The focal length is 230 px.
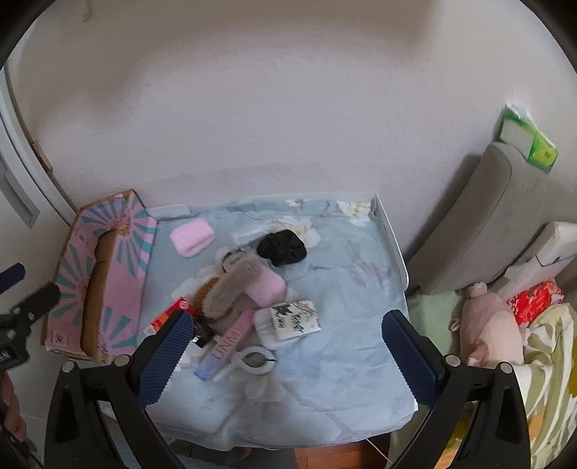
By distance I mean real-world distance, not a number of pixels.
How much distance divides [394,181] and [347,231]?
0.141 meters

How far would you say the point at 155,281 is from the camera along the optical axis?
0.374 metres

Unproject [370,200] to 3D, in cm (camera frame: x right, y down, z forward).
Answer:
(16.9, -7.2, 44.1)

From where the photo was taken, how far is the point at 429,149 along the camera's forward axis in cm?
34.0

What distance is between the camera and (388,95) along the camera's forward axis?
269 millimetres

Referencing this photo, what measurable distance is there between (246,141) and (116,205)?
31.0 cm

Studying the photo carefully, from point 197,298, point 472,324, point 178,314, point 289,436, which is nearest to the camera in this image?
point 178,314

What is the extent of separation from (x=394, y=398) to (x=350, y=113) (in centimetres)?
43.5

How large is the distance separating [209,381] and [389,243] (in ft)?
1.261

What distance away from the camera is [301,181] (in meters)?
0.408

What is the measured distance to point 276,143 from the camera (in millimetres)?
343

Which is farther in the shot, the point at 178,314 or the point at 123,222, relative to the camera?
the point at 123,222

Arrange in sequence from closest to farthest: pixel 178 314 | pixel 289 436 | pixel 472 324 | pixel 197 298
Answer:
pixel 178 314, pixel 289 436, pixel 197 298, pixel 472 324

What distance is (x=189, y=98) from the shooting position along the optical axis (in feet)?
0.871

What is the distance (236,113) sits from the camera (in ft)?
0.968

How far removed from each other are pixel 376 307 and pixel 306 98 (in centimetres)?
33.9

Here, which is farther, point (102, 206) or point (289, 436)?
point (102, 206)

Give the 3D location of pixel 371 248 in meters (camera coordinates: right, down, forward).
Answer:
(0.155, 0.026, 0.401)

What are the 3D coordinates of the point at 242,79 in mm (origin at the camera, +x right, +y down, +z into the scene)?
(-62, -214, 252)

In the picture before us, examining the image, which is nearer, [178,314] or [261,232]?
[178,314]

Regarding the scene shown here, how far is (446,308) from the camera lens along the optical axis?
1.755 feet

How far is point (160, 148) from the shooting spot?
326mm

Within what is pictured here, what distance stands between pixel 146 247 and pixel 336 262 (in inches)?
14.54
